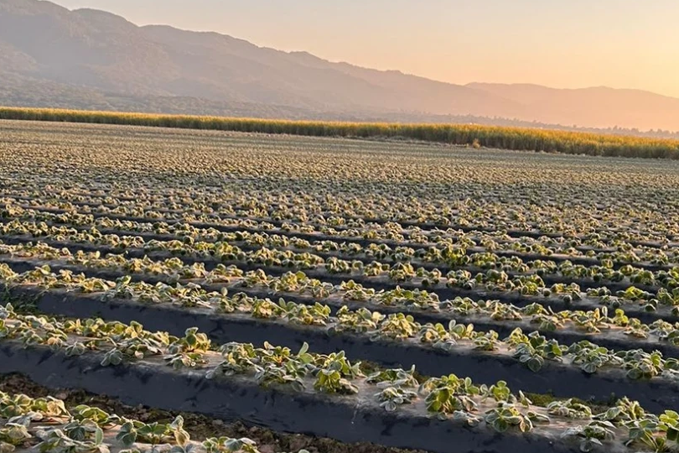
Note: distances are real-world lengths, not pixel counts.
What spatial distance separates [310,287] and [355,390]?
13.3 feet

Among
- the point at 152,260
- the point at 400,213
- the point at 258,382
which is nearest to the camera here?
the point at 258,382

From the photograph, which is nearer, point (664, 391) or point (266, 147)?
point (664, 391)

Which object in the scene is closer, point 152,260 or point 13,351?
point 13,351

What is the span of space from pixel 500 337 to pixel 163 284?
4494 millimetres

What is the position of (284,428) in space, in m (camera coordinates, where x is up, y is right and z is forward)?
(-1.77, -0.48, 6.58)

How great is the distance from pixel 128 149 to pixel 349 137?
110ft

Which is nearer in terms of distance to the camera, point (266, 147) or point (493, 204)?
point (493, 204)

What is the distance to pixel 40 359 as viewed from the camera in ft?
25.4

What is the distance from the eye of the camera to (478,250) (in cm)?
1433

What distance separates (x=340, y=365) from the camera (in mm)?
6772

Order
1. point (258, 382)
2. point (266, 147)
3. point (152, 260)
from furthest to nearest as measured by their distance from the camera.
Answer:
point (266, 147)
point (152, 260)
point (258, 382)

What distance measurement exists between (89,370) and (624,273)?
8.61m

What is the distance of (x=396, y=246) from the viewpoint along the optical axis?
47.5 ft

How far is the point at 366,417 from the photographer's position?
633cm

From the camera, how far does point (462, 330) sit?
8.16 metres

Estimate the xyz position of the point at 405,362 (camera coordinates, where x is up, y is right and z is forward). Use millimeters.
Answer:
(-1484, 722, 8076)

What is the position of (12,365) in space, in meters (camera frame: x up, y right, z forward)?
(-1.45, -3.41, 7.88)

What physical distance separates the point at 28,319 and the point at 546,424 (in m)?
5.66

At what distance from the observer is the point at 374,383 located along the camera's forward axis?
683 cm

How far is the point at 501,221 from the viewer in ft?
59.6

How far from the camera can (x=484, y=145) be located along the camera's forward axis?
203 ft

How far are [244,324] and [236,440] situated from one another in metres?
3.57
